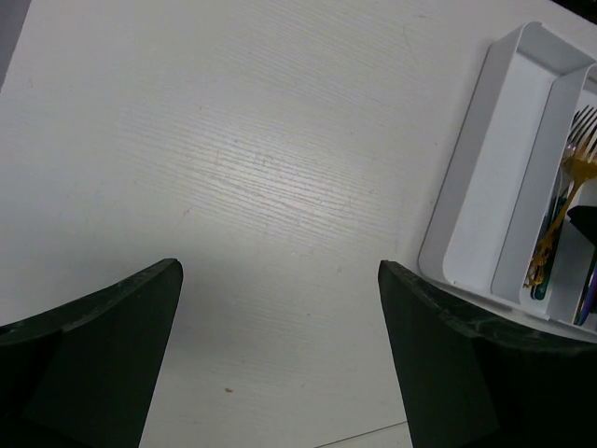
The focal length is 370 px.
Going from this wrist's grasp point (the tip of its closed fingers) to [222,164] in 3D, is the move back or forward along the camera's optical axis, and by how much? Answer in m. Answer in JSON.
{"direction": "forward", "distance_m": 0.181}

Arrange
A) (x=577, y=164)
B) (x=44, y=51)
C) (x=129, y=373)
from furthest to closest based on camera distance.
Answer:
1. (x=577, y=164)
2. (x=44, y=51)
3. (x=129, y=373)

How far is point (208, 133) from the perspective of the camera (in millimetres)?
327

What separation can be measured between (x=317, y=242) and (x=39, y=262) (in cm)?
24.0

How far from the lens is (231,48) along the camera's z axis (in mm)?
329

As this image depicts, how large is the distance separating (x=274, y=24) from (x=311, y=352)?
12.22 inches

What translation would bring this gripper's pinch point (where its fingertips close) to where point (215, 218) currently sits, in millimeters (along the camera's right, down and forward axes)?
(-64, -25, 181)

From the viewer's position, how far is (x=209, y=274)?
1.086ft

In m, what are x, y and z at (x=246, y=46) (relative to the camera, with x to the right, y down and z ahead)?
(-0.041, -0.165, 0.332)

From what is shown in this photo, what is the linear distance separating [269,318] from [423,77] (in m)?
0.286

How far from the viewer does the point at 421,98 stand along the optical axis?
37.1cm

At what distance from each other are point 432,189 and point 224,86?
0.229 meters

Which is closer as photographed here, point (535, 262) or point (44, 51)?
point (44, 51)

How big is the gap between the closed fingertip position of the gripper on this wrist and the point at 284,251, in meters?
0.196

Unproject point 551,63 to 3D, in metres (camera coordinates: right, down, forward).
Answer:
(0.282, -0.178, 0.392)

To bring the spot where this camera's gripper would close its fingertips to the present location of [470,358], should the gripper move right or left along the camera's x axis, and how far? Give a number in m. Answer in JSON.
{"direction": "right", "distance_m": 0.042}

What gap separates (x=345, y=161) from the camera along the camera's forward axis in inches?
14.00

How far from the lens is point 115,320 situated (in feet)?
0.318

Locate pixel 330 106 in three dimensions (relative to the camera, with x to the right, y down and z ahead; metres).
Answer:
(0.038, -0.116, 0.351)

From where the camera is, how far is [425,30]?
37.0 cm

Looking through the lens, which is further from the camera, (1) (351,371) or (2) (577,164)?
(2) (577,164)

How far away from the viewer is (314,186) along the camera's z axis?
0.350 meters

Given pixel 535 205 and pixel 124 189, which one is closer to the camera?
pixel 124 189

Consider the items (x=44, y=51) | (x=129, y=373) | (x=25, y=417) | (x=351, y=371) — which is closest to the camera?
(x=25, y=417)

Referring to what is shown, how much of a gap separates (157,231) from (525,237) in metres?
0.363

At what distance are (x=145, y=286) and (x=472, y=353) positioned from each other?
3.69 inches

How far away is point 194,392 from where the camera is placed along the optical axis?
331 mm
